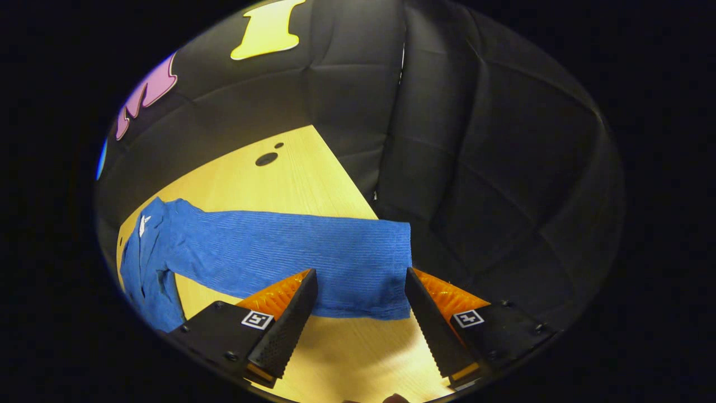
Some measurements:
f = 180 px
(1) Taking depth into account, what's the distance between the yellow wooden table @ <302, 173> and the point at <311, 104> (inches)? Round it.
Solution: 11 in
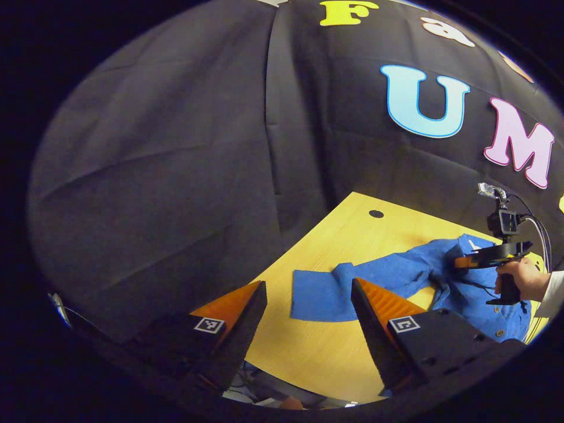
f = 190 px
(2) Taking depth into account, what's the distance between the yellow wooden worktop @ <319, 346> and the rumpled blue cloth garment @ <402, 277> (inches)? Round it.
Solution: 10 in
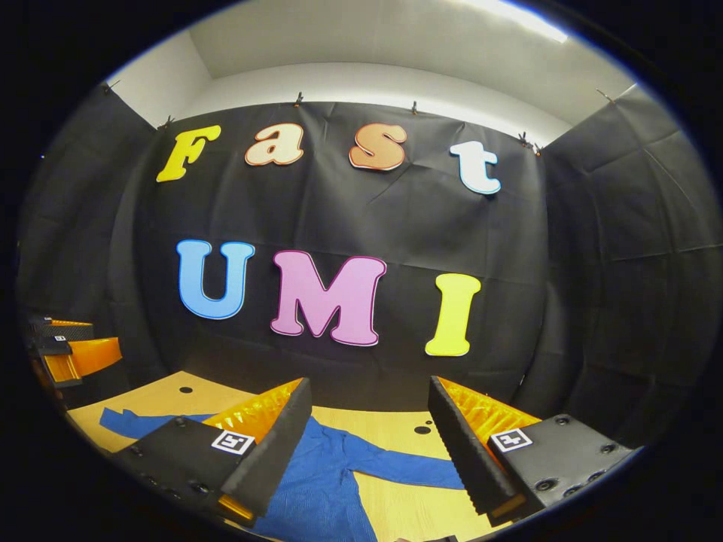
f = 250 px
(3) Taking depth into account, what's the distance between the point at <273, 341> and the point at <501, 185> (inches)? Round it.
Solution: 44 in
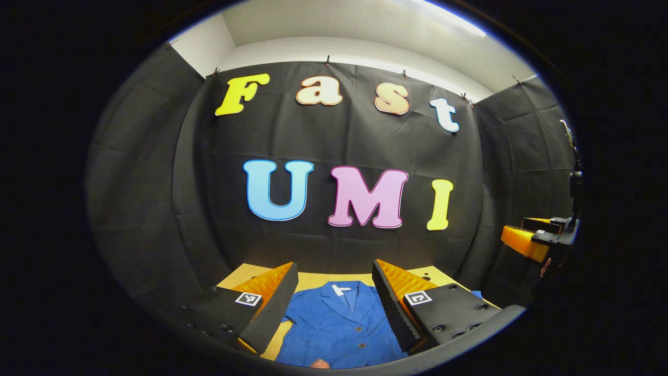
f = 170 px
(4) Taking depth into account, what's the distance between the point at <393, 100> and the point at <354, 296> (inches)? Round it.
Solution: 45 in
